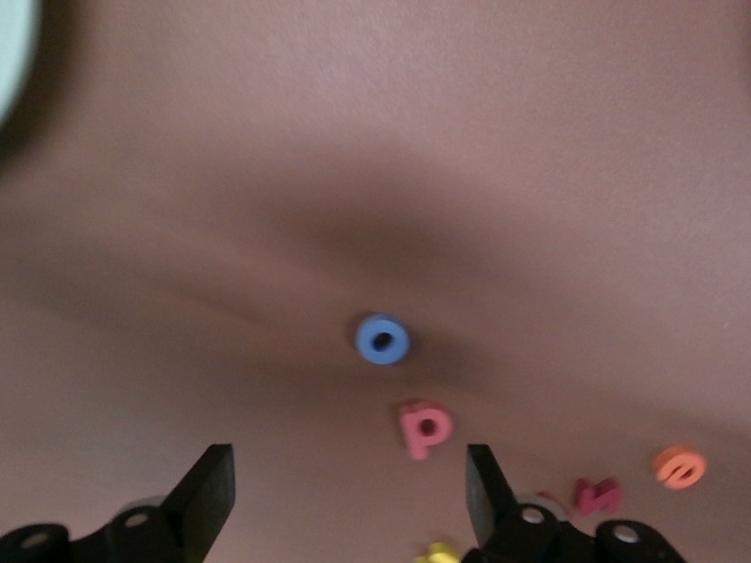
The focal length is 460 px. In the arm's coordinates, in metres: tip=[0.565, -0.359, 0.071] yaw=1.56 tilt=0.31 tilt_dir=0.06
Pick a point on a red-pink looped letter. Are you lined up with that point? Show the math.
Red-pink looped letter: pixel (424, 428)
Spot straight below the gripper: (355, 349)
Offset right in the picture: about 0.037 m
Offset up in the picture: about -0.050 m
Picture right, in the arm's axes = (cos(yaw), sin(yaw)) = (cos(1.56), sin(1.56)) = (0.011, 1.000)
Picture up, in the arm's axes = (-sin(yaw), cos(yaw)) = (-1.000, 0.011)
Move = offset right * picture right + offset up * picture up = 0.037 * (0.011, 1.000) + (-0.050) * (-1.000, 0.011) = (0.050, 0.036) m
Target = tip + move = (0.565, -0.359) + (0.050, 0.036) = (0.615, -0.323) m
Length of the move = sqrt(0.050^2 + 0.036^2) = 0.062 m
Lined up (within 0.02 m)? 0.062 >= 0.02, so no
